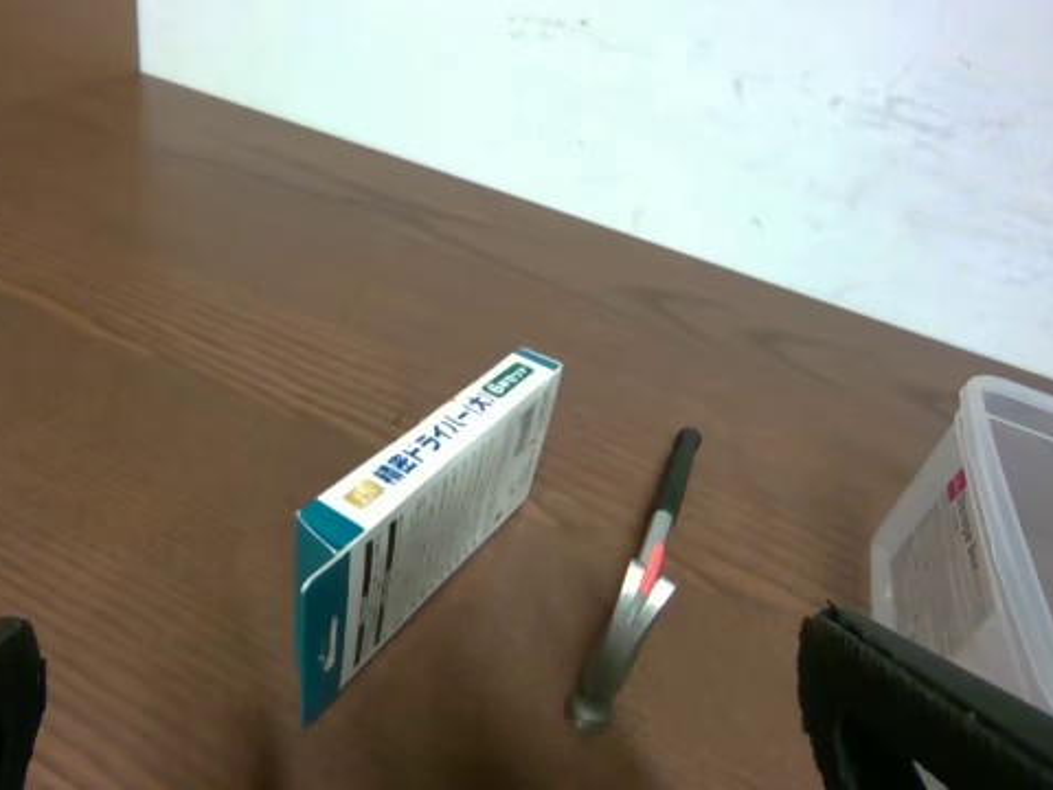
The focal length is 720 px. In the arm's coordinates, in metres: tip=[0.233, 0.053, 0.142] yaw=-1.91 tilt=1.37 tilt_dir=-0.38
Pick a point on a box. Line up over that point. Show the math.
Box: pixel (389, 529)
Where the gripper would land: below the image
Error right in the image ≈ 0.001 m
Error up in the image ≈ 0.095 m
Image right, in the arm's axes = (cos(yaw), sin(yaw)) = (cos(-1.91), sin(-1.91)) = (-0.333, -0.943)
Image up, in the arm's axes = (-sin(yaw), cos(yaw)) = (0.943, -0.333)
Move = error right × image right + error up × image up = 0.001 × (-0.333, -0.943) + 0.095 × (0.943, -0.333) = (0.089, -0.033) m
Goal = tip + move = (0.233, 0.053) + (0.089, -0.033) = (0.322, 0.020) m
Distance to move = √(0.089² + (-0.033)²) = 0.095 m
Already lined up (within 0.02 m)? 0.095 ≥ 0.02, so no
